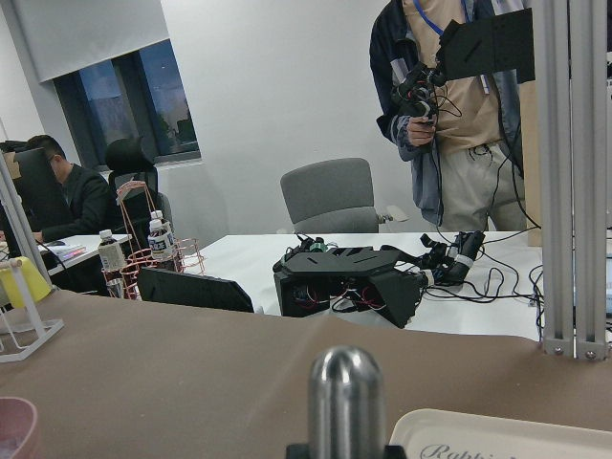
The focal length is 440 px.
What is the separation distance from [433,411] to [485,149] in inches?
46.12

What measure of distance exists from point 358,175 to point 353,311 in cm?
127.9

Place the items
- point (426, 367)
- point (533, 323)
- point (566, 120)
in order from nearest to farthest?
point (566, 120)
point (426, 367)
point (533, 323)

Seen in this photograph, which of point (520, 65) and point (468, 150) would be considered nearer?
point (520, 65)

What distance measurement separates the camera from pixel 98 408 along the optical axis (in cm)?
62.5

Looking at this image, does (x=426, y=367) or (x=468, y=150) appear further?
(x=468, y=150)

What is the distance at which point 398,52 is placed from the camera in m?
1.439

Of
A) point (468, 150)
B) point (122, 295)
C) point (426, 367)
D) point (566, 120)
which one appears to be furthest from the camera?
point (468, 150)

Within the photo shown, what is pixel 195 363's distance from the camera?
688mm

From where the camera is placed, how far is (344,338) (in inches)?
26.45

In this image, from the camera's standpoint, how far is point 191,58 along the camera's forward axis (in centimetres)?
300.4

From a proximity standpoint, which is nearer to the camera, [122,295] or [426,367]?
[426,367]

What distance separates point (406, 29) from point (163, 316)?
114.5 centimetres

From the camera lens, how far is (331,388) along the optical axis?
12.1 cm

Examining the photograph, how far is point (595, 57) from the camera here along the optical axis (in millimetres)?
422

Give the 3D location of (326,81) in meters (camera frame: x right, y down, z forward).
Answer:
(0.115, -0.871, 2.631)

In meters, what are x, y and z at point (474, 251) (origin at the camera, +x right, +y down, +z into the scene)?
(0.365, 0.052, 0.963)

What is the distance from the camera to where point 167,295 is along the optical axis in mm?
1013

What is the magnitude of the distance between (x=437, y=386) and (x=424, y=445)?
9.3 cm

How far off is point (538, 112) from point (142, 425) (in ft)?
1.965

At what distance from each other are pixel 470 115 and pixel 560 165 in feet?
3.514

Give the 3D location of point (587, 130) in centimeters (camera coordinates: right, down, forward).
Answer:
(28.2, -9.8, 44.4)

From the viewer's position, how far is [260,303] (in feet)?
3.581
